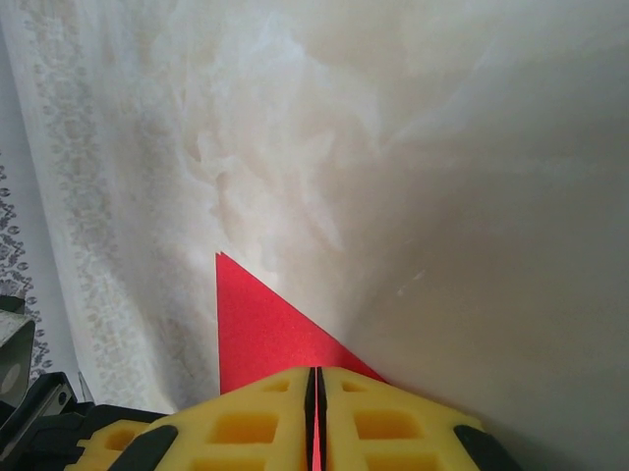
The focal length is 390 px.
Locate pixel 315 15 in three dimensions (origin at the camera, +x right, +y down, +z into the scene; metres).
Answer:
(0.000, -0.045, 0.077)

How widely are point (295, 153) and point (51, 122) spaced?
1.222 feet

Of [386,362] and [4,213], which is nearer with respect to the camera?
[386,362]

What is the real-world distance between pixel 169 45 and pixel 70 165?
252 mm

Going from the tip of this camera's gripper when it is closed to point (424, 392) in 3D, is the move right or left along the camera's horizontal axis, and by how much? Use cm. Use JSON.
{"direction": "right", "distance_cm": 2.1}

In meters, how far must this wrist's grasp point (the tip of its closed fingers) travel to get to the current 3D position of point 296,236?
0.04

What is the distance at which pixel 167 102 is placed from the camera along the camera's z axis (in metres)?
0.14

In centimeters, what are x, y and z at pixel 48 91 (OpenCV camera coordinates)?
(-23.5, -13.1, 33.8)

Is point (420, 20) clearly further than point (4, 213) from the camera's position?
No

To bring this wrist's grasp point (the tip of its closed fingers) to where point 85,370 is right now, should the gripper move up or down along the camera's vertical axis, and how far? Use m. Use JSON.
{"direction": "down", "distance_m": 0.164}

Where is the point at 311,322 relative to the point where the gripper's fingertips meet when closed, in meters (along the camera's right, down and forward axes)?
(-0.002, -0.014, 0.007)

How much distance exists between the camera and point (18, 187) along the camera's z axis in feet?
1.92

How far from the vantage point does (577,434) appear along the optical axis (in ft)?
0.18

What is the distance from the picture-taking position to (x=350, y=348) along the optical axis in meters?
0.09

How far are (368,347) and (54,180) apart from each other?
456 mm

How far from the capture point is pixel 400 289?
0.08 metres

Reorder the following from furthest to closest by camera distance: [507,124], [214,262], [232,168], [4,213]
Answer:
[4,213] > [214,262] > [232,168] > [507,124]

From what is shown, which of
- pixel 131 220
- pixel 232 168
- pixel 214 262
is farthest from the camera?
pixel 131 220

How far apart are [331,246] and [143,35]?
12.1cm

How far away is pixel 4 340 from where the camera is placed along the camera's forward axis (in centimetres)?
12.8

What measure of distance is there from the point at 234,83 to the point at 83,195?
0.26 meters

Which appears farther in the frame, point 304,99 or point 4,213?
point 4,213

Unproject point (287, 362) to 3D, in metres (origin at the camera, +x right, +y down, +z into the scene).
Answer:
(-0.008, 0.036, 0.112)

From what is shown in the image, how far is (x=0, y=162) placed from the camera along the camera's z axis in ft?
1.86

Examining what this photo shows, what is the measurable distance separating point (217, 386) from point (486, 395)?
12.5 cm

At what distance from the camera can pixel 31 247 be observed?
0.61 metres

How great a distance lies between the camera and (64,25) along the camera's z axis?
0.24 m
